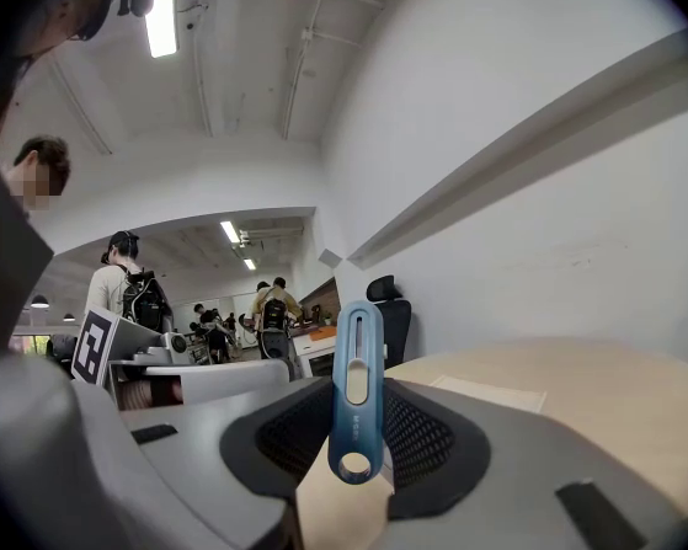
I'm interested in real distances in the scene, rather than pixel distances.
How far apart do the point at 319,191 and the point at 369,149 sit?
0.954 m

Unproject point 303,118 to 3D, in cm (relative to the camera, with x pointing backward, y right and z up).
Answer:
(-171.0, -48.1, 175.4)

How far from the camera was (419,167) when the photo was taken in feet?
2.585

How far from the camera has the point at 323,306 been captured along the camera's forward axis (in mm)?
4275

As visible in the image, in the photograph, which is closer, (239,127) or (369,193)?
(369,193)

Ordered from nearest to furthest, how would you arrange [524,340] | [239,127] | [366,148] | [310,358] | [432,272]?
[524,340], [432,272], [366,148], [310,358], [239,127]

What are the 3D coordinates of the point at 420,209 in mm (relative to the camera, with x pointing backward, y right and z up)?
(-969, 431, 376)

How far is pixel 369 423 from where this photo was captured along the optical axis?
80 mm

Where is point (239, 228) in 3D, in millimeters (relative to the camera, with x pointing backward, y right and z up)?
(-3469, -2133, 953)

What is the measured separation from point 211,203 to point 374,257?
169.4cm

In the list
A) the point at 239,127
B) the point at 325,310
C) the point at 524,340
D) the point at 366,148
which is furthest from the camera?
the point at 325,310

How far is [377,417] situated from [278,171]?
2.277 meters

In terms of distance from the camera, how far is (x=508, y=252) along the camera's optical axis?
1.920 feet

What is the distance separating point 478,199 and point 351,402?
0.922 meters

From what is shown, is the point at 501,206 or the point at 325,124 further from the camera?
the point at 325,124

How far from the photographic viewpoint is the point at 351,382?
0.091 meters

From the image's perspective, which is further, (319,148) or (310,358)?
(319,148)

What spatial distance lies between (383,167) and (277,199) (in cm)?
120.5

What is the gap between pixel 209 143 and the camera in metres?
1.617

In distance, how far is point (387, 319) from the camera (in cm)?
129.9

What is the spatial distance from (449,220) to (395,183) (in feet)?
1.221

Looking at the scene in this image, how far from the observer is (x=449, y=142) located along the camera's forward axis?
59.7 centimetres

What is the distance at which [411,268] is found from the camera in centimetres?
119.3
